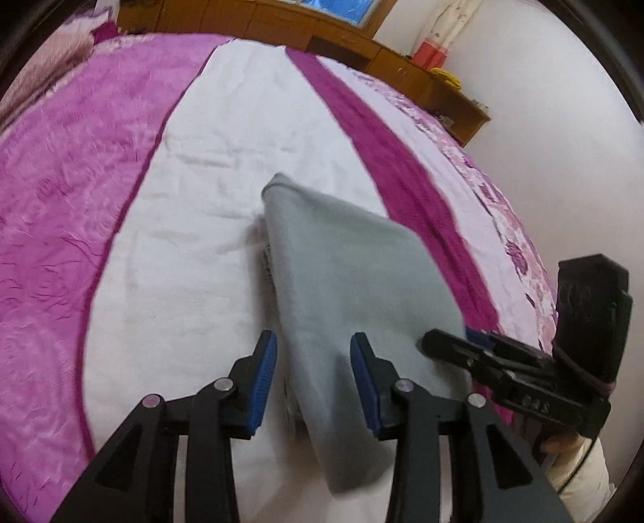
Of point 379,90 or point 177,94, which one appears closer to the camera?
point 177,94

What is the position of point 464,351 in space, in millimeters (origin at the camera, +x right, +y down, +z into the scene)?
(101, 51, 135)

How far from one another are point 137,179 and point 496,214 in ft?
2.457

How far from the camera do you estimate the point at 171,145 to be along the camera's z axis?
0.221 m

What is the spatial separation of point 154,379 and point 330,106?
0.559 metres

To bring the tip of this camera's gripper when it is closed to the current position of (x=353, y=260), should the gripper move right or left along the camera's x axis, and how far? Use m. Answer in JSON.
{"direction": "right", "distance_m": 0.028}

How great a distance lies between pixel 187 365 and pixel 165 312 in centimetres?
3.8

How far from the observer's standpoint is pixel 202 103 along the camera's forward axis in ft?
0.931

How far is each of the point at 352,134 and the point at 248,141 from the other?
21.3cm

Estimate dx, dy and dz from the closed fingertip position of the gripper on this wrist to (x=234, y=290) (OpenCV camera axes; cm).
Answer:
(-5.3, -2.4, 3.6)

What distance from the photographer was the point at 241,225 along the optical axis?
0.653 ft

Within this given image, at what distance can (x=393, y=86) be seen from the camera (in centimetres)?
168.5

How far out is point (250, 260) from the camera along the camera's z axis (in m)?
0.185

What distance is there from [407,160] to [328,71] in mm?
687

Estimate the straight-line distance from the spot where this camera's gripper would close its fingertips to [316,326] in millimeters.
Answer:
8

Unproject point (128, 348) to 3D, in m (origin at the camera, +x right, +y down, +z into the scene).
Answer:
(-0.110, 0.044, 0.114)

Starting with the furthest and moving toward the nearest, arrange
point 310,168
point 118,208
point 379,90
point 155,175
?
point 379,90, point 310,168, point 155,175, point 118,208

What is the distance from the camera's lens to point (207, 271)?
0.165 m

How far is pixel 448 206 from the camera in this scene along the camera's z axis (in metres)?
0.387

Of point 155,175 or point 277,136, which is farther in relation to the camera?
point 277,136

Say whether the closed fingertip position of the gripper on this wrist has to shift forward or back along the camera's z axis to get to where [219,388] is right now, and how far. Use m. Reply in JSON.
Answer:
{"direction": "back", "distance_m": 0.058}

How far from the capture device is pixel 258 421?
7.1 centimetres

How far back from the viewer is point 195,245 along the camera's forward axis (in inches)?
6.80

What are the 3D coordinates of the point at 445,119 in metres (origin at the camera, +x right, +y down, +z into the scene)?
(1.227, -1.421, 1.682)

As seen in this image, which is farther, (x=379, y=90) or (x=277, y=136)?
(x=379, y=90)

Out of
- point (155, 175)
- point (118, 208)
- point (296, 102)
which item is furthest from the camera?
point (296, 102)

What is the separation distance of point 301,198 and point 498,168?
2120 millimetres
